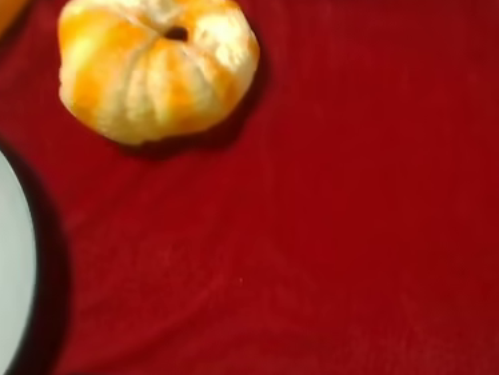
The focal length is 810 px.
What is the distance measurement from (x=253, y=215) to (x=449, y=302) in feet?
0.372

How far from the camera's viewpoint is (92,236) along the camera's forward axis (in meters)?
0.453

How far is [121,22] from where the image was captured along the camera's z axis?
43.2cm

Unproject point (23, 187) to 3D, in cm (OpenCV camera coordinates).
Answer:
(-12.9, 0.0, 46.4)

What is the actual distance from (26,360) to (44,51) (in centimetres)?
17.9

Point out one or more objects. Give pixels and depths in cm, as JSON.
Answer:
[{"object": "red table", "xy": [420, 207], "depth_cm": 43.4}, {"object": "orange pumpkin-shaped bun", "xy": [160, 49], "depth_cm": 42.9}]

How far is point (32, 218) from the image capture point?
0.447 meters

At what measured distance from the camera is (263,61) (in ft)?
1.521

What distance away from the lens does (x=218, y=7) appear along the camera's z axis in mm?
457

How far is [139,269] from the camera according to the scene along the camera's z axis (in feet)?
1.463

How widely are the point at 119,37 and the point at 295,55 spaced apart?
100 mm

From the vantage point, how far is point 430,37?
45.5 centimetres

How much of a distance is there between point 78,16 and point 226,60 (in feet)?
0.271

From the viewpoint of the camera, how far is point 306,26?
1.527ft

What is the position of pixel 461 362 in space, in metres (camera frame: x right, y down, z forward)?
(0.108, 0.089, 0.413)
